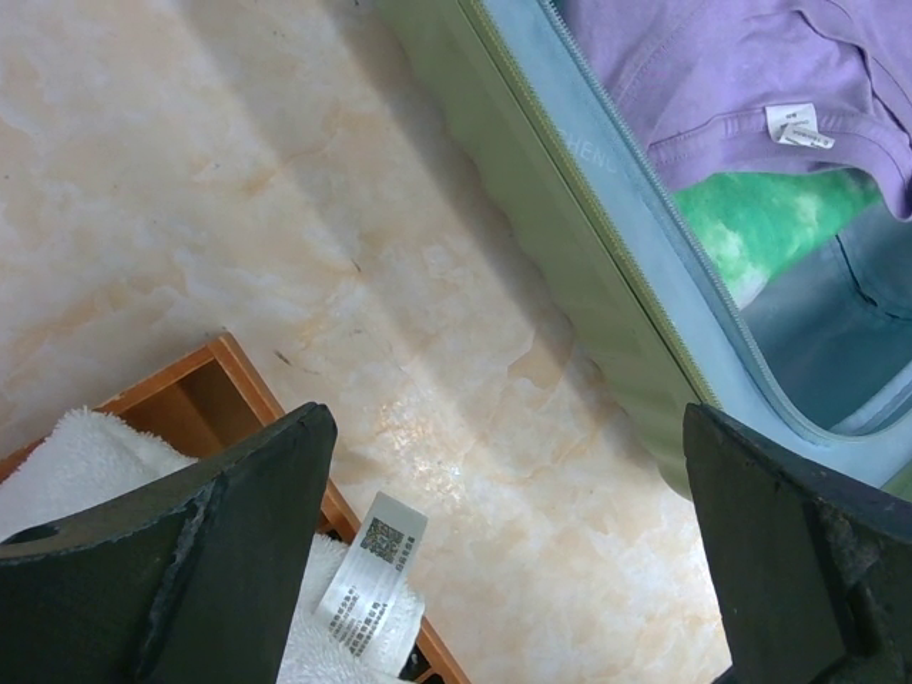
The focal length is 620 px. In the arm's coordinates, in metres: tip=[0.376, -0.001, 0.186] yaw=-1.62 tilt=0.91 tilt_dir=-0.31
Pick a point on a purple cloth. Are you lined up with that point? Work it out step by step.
Purple cloth: at (698, 60)
Spot straight below the gripper: (400, 378)
Error right in the image ≈ 0.123 m
Error up in the image ≈ 0.145 m
Image right, in the arm's axes = (cos(yaw), sin(yaw)) = (cos(-1.62), sin(-1.62)) = (-0.049, -0.999)
Image up, in the arm's axes = (-sin(yaw), cos(yaw)) = (0.999, -0.049)
Move = error right * image right + error up * image up = 0.123 * (-0.049, -0.999) + 0.145 * (0.999, -0.049) = (0.139, -0.130) m
Goal = tip + move = (0.376, -0.001) + (0.139, -0.130) = (0.515, -0.131) m
Distance to move = sqrt(0.139^2 + (-0.130)^2) = 0.190 m
Lined up (within 0.02 m)? 0.190 >= 0.02, so no
